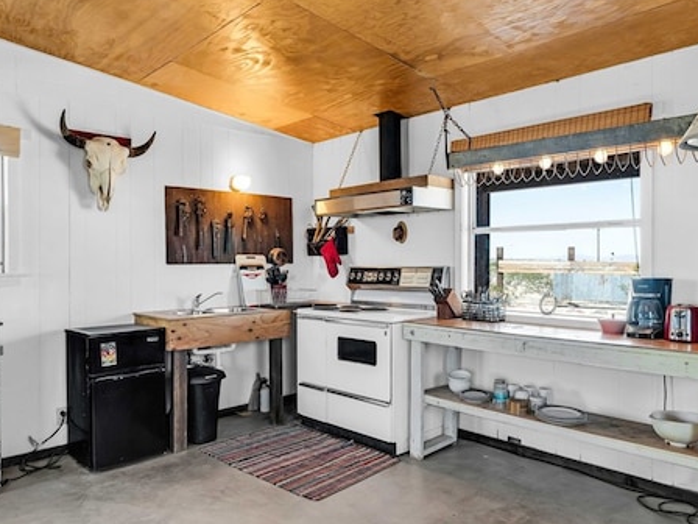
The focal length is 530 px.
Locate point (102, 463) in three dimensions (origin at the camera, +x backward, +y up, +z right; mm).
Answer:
(-3498, -1336, -1628)

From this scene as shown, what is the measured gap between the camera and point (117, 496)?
313cm

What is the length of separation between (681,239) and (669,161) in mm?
474

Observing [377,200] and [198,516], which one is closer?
[198,516]

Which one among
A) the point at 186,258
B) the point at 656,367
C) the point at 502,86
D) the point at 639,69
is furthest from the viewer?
the point at 186,258

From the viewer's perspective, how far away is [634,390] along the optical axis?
319cm

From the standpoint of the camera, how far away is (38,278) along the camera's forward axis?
3.78 m

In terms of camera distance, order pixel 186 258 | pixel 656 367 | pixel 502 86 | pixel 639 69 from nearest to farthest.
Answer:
pixel 656 367 → pixel 639 69 → pixel 502 86 → pixel 186 258

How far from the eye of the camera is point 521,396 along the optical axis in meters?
3.41

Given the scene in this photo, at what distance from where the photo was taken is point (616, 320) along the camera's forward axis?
3097 mm

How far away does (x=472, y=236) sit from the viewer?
420 cm

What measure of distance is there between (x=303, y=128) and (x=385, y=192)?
1.43m

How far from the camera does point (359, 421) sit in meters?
3.93

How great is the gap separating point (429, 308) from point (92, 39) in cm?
315

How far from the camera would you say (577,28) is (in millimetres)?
2978

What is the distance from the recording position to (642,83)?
10.6ft

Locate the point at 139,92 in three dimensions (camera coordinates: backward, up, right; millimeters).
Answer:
(-4324, 1354, -1679)

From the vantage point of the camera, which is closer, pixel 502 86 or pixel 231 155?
pixel 502 86

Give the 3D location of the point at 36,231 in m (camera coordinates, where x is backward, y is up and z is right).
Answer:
(-3.79, 0.21, -2.20)

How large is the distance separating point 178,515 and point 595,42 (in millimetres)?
3594

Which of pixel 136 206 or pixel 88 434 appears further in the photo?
pixel 136 206

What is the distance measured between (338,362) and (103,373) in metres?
1.64

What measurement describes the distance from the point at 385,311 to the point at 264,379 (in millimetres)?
1368
